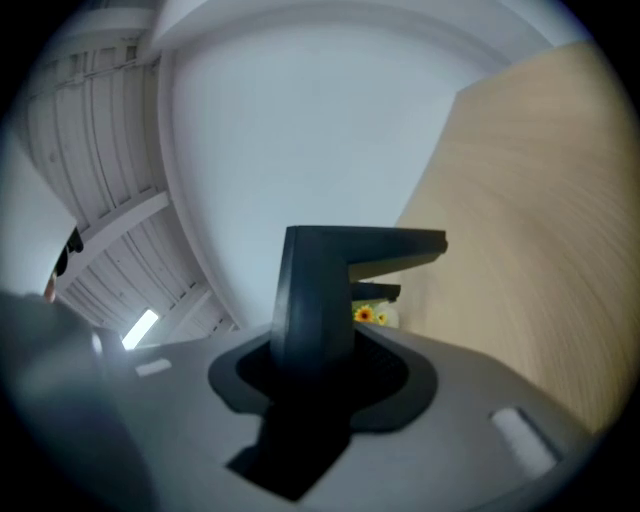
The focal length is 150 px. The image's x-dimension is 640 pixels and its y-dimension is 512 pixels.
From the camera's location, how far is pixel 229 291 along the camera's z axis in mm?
2102

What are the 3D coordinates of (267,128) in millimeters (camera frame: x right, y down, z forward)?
(-269, -609, 594)

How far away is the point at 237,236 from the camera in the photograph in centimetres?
118.8

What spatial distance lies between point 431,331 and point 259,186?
3.256ft

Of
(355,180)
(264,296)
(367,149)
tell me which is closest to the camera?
(367,149)

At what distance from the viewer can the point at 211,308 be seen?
8.524 ft

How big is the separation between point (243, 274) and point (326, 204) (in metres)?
1.315

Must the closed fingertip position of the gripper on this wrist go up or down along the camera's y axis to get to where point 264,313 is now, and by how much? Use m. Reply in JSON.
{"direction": "down", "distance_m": 0.925}

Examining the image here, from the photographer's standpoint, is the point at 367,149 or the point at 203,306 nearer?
the point at 367,149

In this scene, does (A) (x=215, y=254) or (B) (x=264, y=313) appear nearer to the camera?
(A) (x=215, y=254)

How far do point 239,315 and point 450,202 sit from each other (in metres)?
3.661

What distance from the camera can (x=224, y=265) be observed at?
5.256 ft

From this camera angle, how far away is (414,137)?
0.445 meters

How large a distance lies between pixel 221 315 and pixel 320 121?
4015 millimetres

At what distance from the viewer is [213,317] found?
273.3 cm

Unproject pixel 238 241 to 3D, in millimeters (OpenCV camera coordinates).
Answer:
(-735, -95, 1224)

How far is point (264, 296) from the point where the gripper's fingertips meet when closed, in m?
1.889

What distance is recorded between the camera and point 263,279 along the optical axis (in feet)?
4.938

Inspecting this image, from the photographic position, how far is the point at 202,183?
934 mm

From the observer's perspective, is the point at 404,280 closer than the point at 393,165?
Yes

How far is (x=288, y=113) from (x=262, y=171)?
1.116 feet

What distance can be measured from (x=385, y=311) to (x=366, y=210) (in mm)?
532

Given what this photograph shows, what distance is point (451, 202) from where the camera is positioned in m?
0.277

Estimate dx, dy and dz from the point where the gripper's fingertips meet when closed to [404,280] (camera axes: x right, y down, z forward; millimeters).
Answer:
(237, 26, 280)

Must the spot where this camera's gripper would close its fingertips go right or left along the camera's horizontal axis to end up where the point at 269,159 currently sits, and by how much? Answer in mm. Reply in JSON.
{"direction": "left", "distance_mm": 272}

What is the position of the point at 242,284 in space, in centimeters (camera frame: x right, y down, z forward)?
(-100.7, 40.8, 175.5)

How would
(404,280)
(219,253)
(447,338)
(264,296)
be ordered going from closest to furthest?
(447,338) → (404,280) → (219,253) → (264,296)
